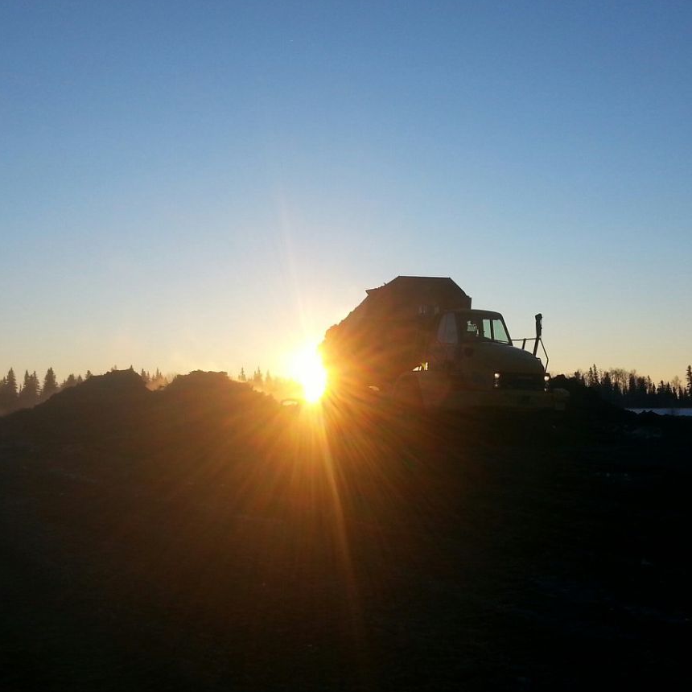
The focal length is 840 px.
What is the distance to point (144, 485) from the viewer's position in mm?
13165

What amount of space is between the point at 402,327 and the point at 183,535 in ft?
39.6

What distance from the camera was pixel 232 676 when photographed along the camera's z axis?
579 centimetres

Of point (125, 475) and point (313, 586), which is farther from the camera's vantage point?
point (125, 475)

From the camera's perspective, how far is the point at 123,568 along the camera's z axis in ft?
28.0

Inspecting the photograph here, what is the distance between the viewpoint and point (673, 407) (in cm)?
5270

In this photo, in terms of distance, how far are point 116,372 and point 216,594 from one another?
57.6 ft

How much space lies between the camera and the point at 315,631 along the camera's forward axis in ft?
22.2

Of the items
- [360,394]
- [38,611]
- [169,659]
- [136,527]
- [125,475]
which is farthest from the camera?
[360,394]

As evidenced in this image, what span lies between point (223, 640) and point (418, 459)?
8.96 metres

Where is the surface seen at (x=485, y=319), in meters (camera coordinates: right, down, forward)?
(2.98, -0.57, 17.84)

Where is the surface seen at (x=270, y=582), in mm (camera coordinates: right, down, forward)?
(-733, 2307, 8102)

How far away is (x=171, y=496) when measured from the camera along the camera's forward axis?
1217 cm

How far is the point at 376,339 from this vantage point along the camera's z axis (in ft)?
72.3

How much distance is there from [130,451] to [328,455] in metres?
4.31

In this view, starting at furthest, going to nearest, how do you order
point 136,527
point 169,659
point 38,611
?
point 136,527
point 38,611
point 169,659

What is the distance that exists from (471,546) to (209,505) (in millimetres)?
3926

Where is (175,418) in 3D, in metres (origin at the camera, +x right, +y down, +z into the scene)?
(-4.10, 1.75, 20.18)

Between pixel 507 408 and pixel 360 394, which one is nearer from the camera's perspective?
pixel 507 408

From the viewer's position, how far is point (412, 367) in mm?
20305

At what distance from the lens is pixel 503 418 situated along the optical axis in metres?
17.2

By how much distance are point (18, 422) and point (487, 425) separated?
39.3ft

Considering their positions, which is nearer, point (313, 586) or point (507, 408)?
point (313, 586)
